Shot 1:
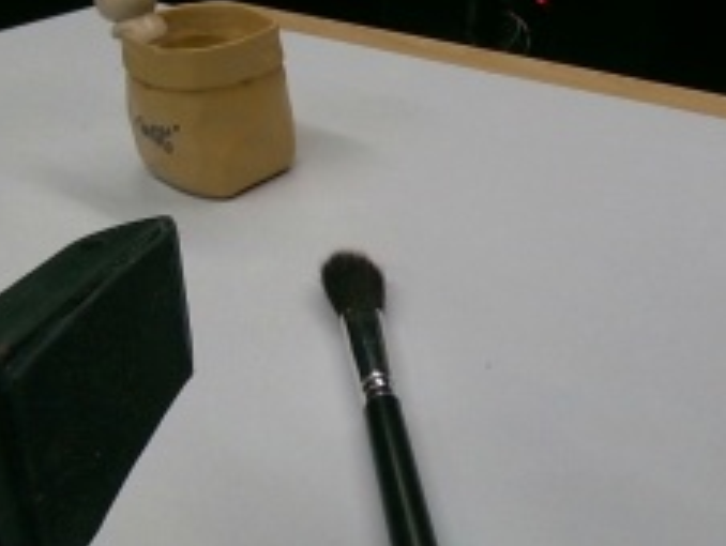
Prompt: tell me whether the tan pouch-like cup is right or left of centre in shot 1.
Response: left

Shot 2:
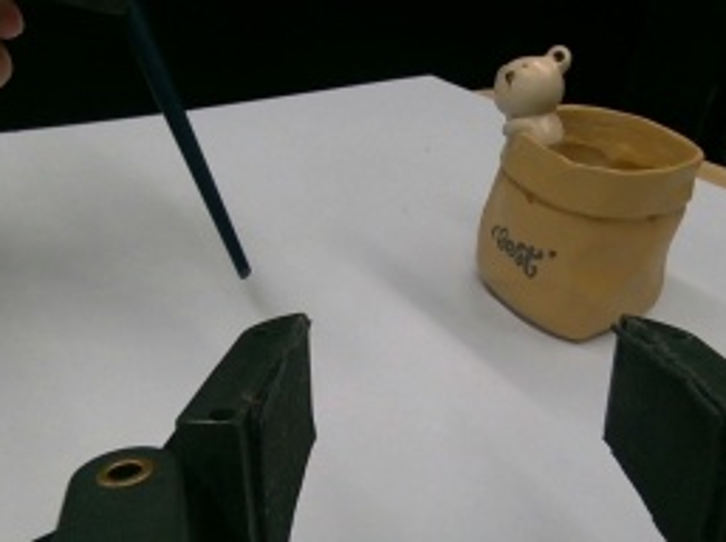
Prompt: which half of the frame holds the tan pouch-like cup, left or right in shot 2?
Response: right

